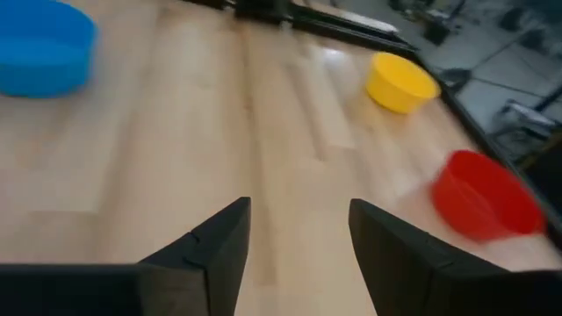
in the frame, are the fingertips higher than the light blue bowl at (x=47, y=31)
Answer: No.
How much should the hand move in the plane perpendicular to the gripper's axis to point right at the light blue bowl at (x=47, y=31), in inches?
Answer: The sideways and vertical offset from the gripper's axis to the light blue bowl at (x=47, y=31) is 10.2 inches to the left and 3.1 inches up.
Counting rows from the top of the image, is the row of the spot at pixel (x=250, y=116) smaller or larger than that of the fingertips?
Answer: The row number is smaller for the spot at pixel (x=250, y=116).
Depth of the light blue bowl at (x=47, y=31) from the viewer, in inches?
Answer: The estimated depth of the light blue bowl at (x=47, y=31) from the camera is 11.9 inches.
